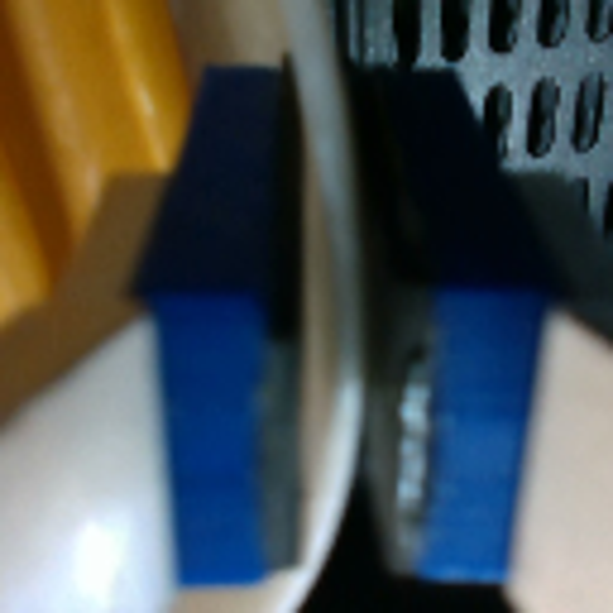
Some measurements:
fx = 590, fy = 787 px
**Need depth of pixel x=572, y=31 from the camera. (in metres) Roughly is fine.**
It's about 0.24 metres away.

